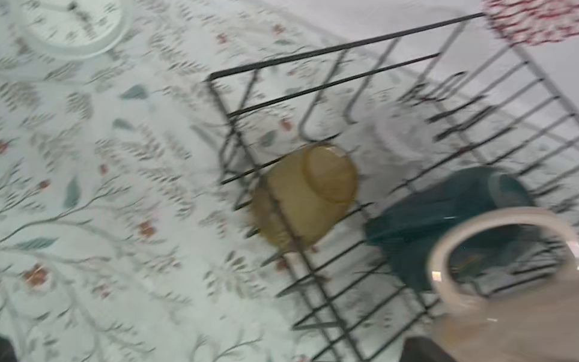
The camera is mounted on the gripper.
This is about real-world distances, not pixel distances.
How far does the spot at (91, 209) sit from the spot at (487, 76)? -> 603 millimeters
Say whether the spot at (150, 313) sits closer to the lens than the spot at (191, 45) does. -> yes
Based on this photo, what's the distance between the spot at (171, 281) and the spot at (191, 45)? -> 247 millimeters
is the spot at (487, 76) nearer to camera compared to the spot at (200, 119) -> no
The spot at (485, 302) and the spot at (150, 313): distance? -> 226 millimeters
Need the camera-distance difference: the spot at (171, 281) minus the spot at (485, 302). -> 55 millimeters
Estimate depth: the spot at (91, 209). -> 315 millimeters
